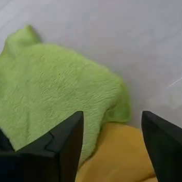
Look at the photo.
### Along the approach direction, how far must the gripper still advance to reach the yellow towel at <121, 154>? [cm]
3.3 centimeters

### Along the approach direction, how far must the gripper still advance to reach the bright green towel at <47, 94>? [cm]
6.6 centimeters

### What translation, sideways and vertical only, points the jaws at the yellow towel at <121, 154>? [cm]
right: 1.1 centimeters and down: 5.7 centimeters

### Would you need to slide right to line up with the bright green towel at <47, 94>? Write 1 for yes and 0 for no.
0

